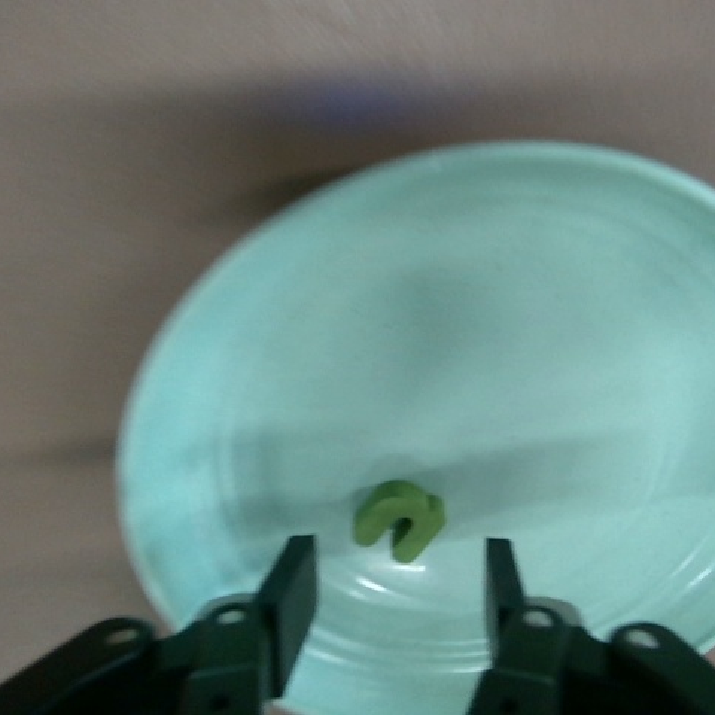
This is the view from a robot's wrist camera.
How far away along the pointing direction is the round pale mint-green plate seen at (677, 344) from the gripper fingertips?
~0.5 centimeters
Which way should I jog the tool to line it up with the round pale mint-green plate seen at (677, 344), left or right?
right
